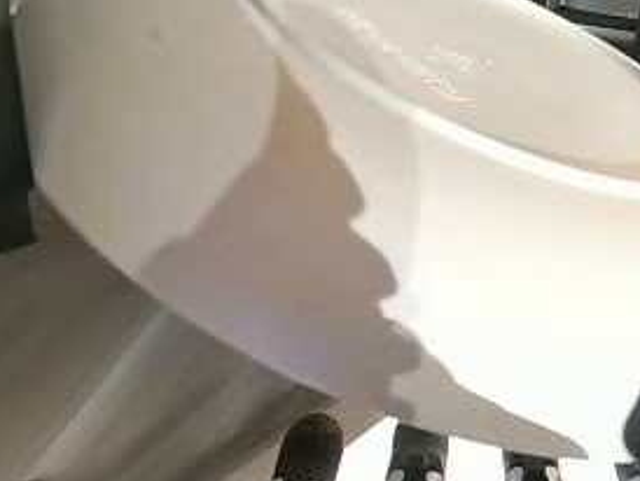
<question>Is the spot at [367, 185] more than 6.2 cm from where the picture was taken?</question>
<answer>yes</answer>
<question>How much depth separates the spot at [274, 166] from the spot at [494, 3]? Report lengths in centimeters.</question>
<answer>7.5</answer>
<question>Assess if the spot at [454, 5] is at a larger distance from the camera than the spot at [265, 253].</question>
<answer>yes</answer>
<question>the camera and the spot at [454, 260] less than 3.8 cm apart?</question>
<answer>no</answer>
